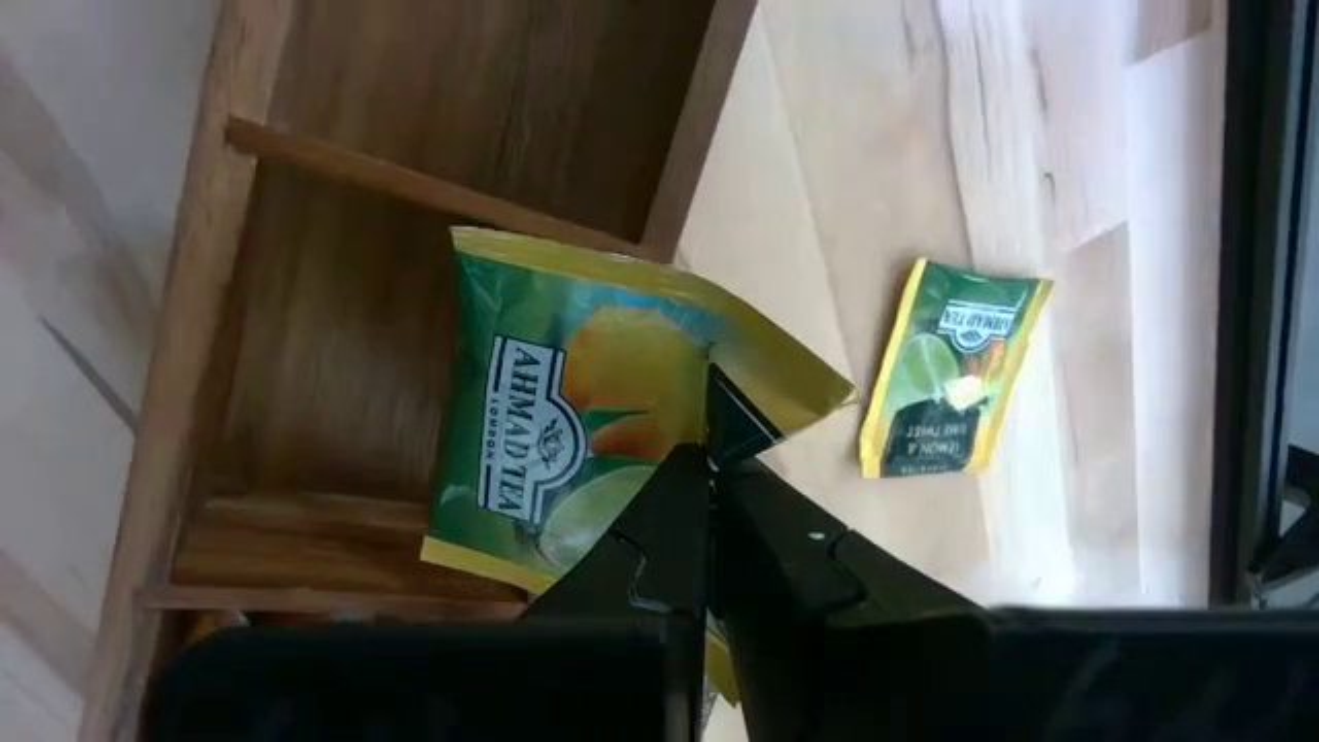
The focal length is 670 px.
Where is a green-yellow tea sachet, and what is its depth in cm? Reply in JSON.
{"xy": [969, 316], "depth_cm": 22.3}
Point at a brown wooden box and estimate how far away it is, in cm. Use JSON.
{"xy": [409, 116], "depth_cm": 14.0}
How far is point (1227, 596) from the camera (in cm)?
35.3
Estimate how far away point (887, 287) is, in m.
0.21
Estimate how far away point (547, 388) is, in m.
0.11
